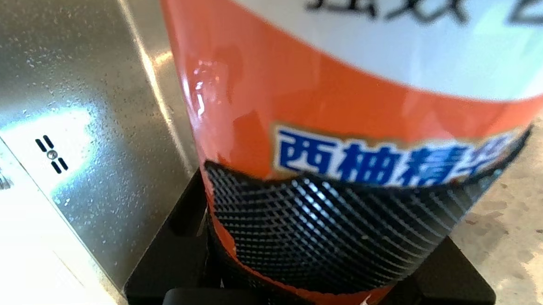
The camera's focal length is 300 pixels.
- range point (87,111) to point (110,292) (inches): 10.4
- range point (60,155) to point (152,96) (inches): 6.0
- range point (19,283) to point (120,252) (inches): 5.3
